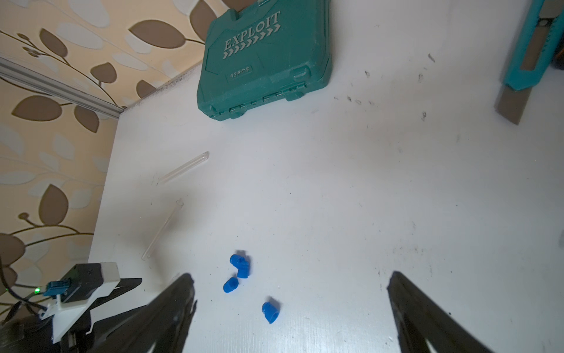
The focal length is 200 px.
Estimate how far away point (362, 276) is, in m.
0.22
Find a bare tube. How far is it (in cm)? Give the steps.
Pixel: (179, 205)
Opposite edges: (142, 260), (182, 199)
Apparent span = √((182 − 142)² + (260 − 199)²) = 73 px
Real span ≈ 16.5 cm
Depth = focal length × real span / apparent span = 200 × 16.5 / 73 = 45.2 cm
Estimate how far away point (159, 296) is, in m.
0.08
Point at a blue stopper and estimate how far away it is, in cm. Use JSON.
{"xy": [271, 313], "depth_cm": 25.9}
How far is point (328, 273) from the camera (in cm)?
24.1
